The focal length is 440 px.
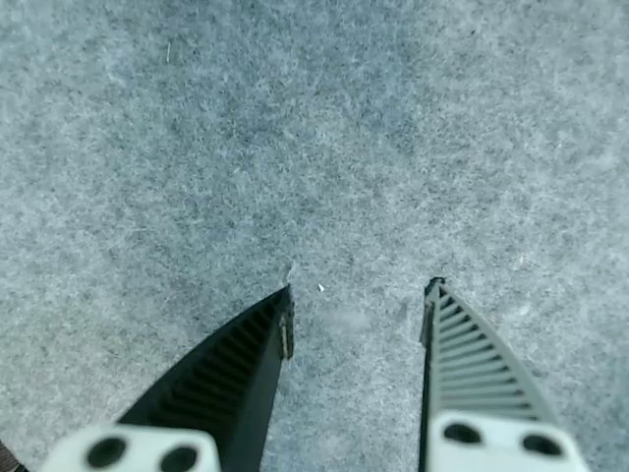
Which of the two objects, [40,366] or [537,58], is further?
[40,366]

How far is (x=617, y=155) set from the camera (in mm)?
163

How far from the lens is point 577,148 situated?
0.532 feet

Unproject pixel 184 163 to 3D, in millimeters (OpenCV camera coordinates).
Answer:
(-48, -27, 164)

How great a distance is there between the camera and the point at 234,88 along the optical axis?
0.514 feet

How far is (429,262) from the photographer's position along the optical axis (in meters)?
0.172

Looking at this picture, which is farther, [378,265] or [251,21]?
[378,265]

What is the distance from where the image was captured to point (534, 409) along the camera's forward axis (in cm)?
8.1

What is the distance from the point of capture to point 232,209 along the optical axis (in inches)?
6.61

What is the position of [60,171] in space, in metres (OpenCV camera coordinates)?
(-0.093, -0.024, 0.163)

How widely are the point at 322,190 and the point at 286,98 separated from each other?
0.115 ft

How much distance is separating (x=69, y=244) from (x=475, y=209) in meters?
0.155

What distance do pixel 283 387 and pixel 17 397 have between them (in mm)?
112

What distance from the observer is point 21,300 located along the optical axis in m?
0.176

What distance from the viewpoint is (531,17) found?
5.98 inches

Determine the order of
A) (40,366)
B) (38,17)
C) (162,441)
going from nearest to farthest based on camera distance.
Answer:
(162,441) → (38,17) → (40,366)

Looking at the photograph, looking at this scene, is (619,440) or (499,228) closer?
(499,228)

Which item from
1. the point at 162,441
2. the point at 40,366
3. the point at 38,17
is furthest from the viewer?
the point at 40,366

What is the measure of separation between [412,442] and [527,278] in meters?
0.085

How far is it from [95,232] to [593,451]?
0.229 metres

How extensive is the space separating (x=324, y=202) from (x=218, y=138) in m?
0.045

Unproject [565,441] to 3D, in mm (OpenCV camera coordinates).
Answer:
(41, 34, 73)

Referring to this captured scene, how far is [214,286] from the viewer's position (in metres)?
0.175
